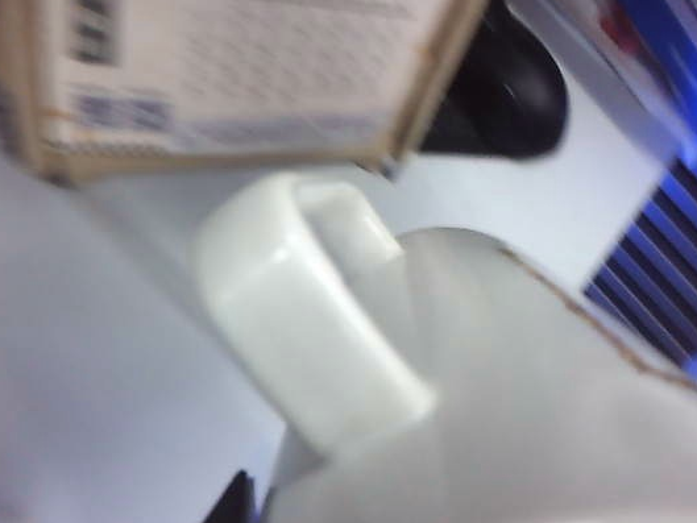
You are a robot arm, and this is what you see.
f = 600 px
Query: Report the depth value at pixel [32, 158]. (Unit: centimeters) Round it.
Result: 26 cm.
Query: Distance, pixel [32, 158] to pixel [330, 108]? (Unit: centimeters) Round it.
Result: 14 cm.
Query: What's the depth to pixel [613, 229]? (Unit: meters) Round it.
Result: 0.42 m.
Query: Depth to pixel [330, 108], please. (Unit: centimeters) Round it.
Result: 29 cm.
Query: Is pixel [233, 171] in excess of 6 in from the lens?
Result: Yes.
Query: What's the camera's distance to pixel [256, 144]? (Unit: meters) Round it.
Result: 0.30 m.
